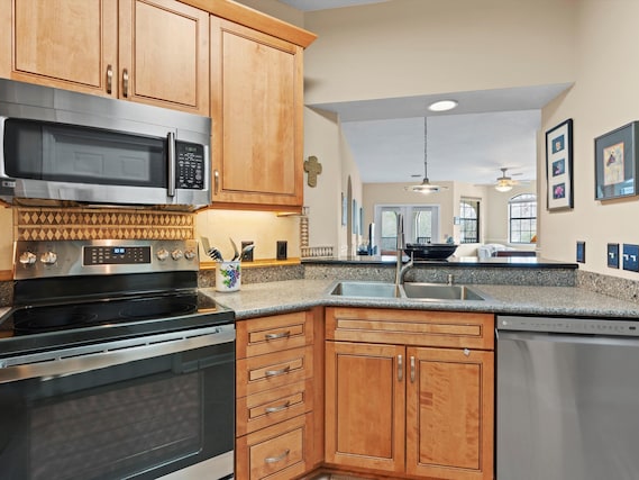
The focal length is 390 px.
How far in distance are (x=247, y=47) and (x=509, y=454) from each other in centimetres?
221

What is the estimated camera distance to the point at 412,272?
2.36 meters

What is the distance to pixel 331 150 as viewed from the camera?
8.82 ft

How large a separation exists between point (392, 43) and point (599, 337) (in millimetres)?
1934

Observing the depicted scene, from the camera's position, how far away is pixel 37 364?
1133mm

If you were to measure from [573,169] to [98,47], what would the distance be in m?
2.41

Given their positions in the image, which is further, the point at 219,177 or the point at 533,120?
the point at 533,120

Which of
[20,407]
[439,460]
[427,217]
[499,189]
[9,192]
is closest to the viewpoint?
[20,407]

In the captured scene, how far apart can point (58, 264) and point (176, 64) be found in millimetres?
1022

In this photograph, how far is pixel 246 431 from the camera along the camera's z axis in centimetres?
156

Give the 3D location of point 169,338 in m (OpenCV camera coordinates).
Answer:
(-0.53, 0.35, 1.36)

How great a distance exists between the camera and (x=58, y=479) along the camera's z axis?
117 centimetres

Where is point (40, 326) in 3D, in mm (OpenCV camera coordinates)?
(-920, 286, 1265)

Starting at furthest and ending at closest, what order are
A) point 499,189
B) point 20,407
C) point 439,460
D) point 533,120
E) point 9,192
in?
point 499,189
point 533,120
point 439,460
point 9,192
point 20,407

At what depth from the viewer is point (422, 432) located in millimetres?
1706

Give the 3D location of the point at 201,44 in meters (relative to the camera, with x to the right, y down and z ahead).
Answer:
(-0.55, -0.91, 1.80)

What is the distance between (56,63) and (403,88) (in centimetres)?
179

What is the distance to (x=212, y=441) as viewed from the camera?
1455 millimetres

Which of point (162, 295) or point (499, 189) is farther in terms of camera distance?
point (499, 189)

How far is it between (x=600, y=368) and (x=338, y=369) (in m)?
1.05

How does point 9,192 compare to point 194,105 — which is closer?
point 9,192

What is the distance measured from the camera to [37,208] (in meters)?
1.65

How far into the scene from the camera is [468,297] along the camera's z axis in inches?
82.9
